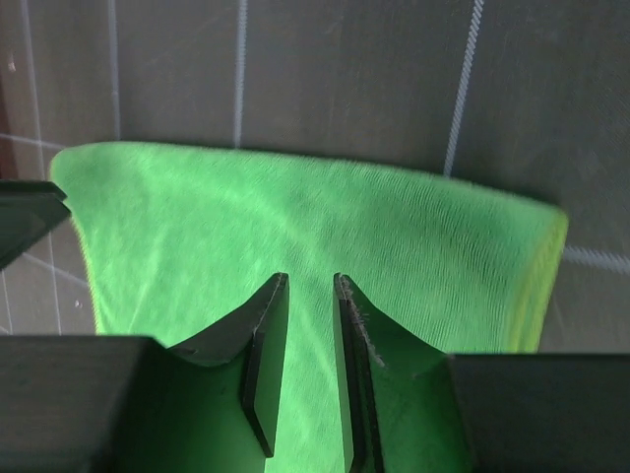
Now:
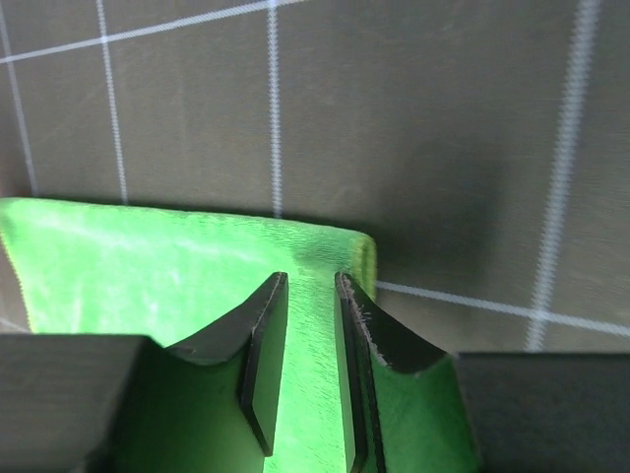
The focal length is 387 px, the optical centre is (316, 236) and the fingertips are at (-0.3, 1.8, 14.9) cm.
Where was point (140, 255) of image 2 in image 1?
[250, 206]
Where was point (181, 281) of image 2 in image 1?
[299, 237]
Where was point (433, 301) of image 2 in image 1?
out of view
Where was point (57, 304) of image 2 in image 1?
[128, 257]
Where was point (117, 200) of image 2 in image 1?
[228, 142]
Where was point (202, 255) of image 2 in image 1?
[333, 210]
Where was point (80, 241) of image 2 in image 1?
[171, 189]
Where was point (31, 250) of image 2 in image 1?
[104, 198]
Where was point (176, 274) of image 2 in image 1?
[294, 229]
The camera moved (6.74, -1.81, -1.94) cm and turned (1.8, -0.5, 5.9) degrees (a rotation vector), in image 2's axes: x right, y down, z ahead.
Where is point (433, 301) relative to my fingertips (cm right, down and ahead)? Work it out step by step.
In image 1: out of view, so can't triangulate
Estimated depth ≈ 14.4 cm
Right of the camera = (x - centre x) * depth / focal length = (433 - 316) * 14.4 / 387 = 4.4 cm
Down from the camera = (y - centre y) * depth / focal length = (301 - 236) * 14.4 / 387 = 2.4 cm
Offset = (right, down, depth) - fingertips = (4.4, 2.4, 14.4) - (-0.3, 1.8, 14.9) = (4.7, 0.6, -0.5) cm
Would closing now pinch that exact spot? maybe
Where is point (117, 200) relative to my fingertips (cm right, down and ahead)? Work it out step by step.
In image 1: (228, 142)
Lens distortion: small
Corrected for the turn = (228, 142) rotated by (-1.8, 0.5, -5.9) degrees = (224, 164)
Shift in x = 224 - 117 = 107 px
Pixels from centre = 224 - 316 = -92 px
Depth = (focal length * move right - pixels from centre * move ahead) / shift = (387 * 6.74 - (-92) * (-1.94)) / 107 = (2608.38 - 178.48) / 107 = 2429.9 / 107 = 22.7 cm
Right of the camera = (x - centre x) * depth / focal length = (117 - 316) * 22.7 / 387 = -11.7 cm
Down from the camera = (y - centre y) * depth / focal length = (200 - 236) * 22.7 / 387 = -2.1 cm
Offset = (right, down, depth) - fingertips = (-11.7, -2.1, 22.7) - (-0.3, 1.8, 14.9) = (-11.4, -3.9, 7.8) cm
Would closing now pinch that exact spot? no
